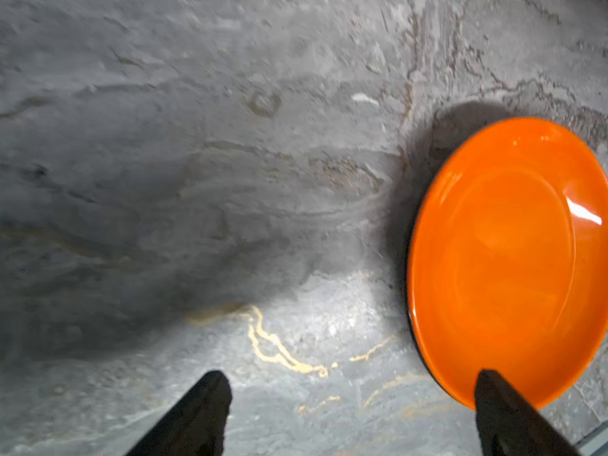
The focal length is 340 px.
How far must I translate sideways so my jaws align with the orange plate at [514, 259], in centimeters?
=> right by 9.9 cm
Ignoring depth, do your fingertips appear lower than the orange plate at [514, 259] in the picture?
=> yes
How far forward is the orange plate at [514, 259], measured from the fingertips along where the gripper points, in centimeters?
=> 10.4 cm
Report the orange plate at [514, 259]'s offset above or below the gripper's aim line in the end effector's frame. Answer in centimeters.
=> down by 3.6 cm
